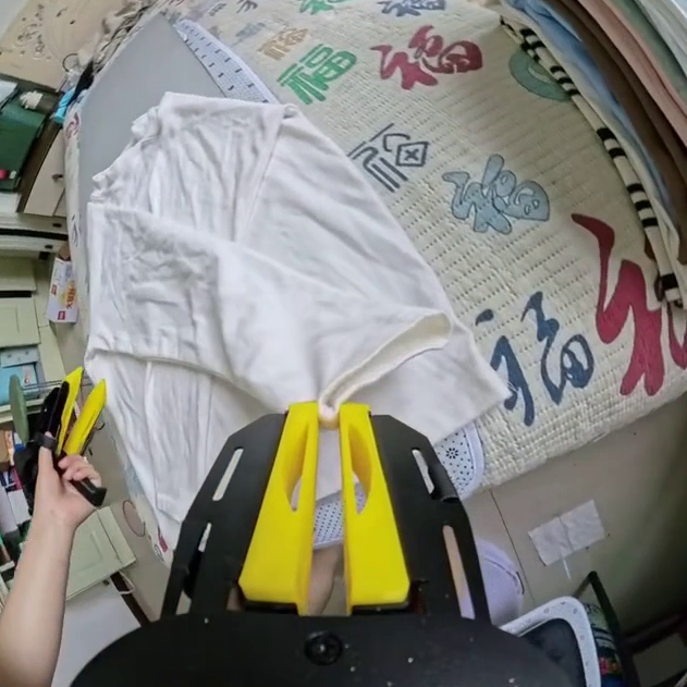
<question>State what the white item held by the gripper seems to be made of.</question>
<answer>Soft fabric</answer>
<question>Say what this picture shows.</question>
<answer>A black and yellow gripper is holding the edge of a white garment laid out on a bed with a patterned cover.</answer>
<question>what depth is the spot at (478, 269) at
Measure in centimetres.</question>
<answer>26.0 centimetres</answer>
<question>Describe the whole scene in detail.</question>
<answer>A gripper with yellow jaws on a black mount pinches the edge of a white garment spread over a board on a bed. The bed has a cream quilted cover decorated with colourful Chinese characters, and more fabrics hang or lie at the upper right. On the left, a hand holds another black and yellow gripper in front of cluttered furniture.</answer>
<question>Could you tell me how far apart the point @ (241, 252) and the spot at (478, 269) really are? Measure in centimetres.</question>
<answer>24.0 centimetres</answer>
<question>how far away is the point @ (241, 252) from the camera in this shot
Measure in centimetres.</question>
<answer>32.5 centimetres</answer>
